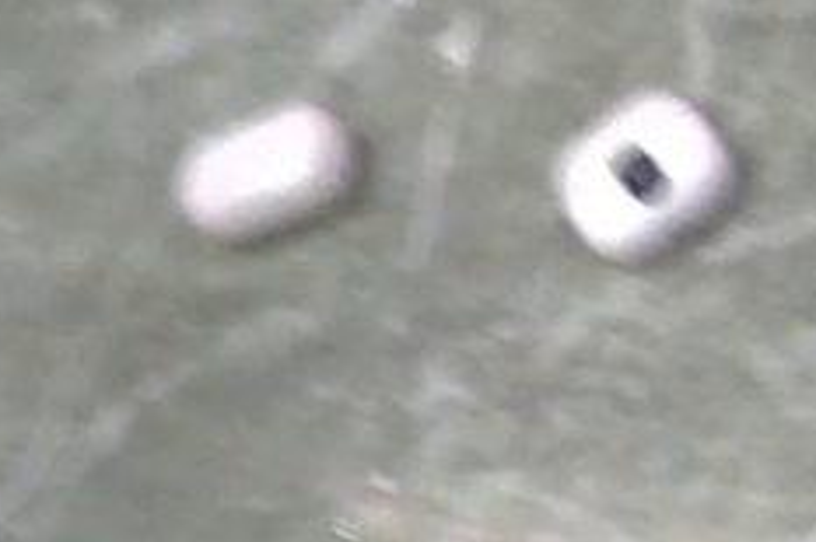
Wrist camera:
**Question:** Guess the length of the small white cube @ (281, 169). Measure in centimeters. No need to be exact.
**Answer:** 7

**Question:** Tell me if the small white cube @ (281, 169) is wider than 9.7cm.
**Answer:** No

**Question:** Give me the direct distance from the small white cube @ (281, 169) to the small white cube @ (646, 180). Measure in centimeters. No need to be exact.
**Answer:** 14

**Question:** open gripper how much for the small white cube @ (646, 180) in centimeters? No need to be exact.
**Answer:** 5

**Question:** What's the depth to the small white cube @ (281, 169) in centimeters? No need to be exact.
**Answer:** 48

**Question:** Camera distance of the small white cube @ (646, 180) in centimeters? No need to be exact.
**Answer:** 43

